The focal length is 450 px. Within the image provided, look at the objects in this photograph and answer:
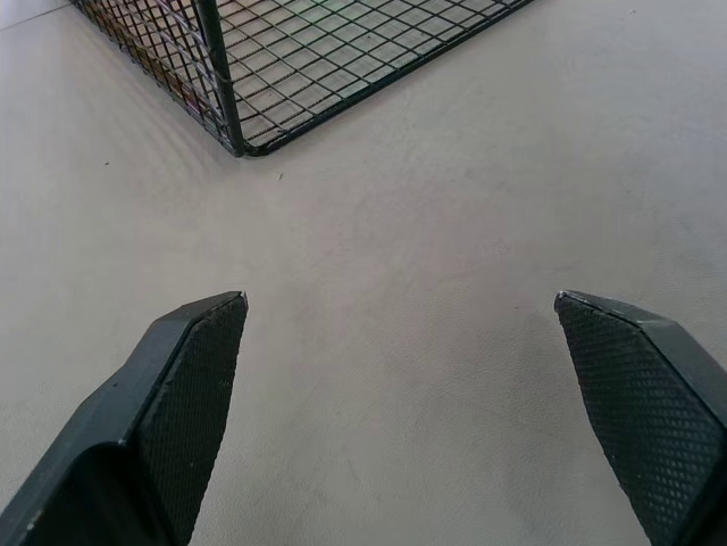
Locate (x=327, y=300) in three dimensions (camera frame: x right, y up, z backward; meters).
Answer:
(-0.010, -0.007, -0.125)

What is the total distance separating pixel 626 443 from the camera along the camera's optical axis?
2.87 inches

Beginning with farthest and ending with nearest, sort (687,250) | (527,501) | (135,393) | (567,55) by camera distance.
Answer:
(567,55)
(687,250)
(527,501)
(135,393)

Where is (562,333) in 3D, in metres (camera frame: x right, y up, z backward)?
(0.050, -0.015, -0.114)

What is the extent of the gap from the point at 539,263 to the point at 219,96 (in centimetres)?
11.0

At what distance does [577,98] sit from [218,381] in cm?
15.9

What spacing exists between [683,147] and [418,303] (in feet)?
0.353

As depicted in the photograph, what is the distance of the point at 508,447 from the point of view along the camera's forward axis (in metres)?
0.100

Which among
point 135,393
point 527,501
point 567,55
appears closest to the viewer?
point 135,393

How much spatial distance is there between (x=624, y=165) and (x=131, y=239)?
16.0 centimetres

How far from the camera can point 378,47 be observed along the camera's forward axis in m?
0.191

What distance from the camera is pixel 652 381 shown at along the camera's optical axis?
68 mm

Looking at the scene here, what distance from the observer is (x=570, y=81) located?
17.1 centimetres

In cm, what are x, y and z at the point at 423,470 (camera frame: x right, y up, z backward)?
(1.3, -4.3, -9.9)

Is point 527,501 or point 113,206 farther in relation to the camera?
point 113,206

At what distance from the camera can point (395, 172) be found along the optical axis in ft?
0.496

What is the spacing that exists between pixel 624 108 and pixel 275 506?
6.70 inches

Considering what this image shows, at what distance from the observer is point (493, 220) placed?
13.6 centimetres

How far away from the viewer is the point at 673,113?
158 mm

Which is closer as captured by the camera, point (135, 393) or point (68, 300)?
point (135, 393)

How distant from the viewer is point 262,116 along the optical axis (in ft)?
0.568

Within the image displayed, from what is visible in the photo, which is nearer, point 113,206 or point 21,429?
point 21,429

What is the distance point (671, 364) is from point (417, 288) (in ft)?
0.223
